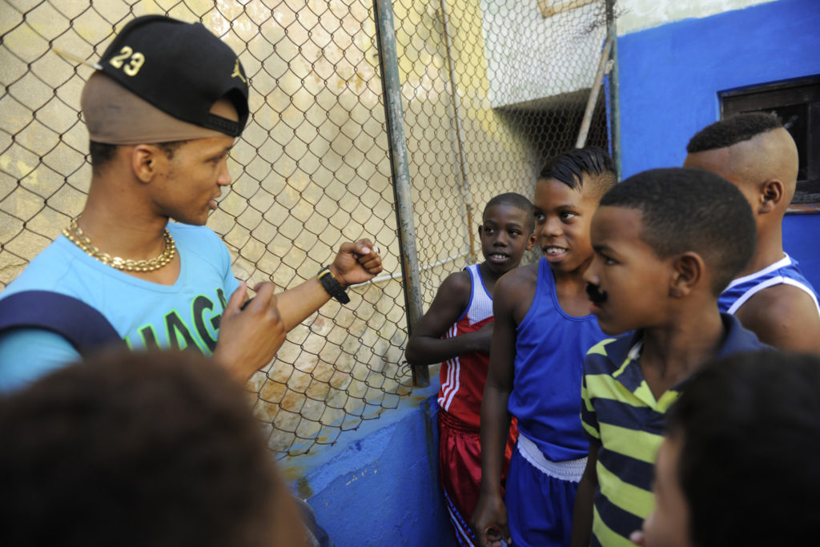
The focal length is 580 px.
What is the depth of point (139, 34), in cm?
77.9
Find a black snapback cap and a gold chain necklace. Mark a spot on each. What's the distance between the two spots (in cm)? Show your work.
Black snapback cap: at (179, 70), depth: about 76.8 cm
Gold chain necklace: at (118, 261), depth: about 79.6 cm
Gap in the image plane: about 26.9 cm
Depth gap = 79.6 - 76.8 = 2.8 cm
Straight-line distance = sqrt(gap in the image plane^2 + depth gap^2) = sqrt(26.9^2 + 2.8^2) = 27.0 cm
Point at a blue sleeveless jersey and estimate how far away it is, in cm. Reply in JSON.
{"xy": [552, 373], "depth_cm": 107.2}
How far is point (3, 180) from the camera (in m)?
1.453
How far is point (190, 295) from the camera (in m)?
0.854
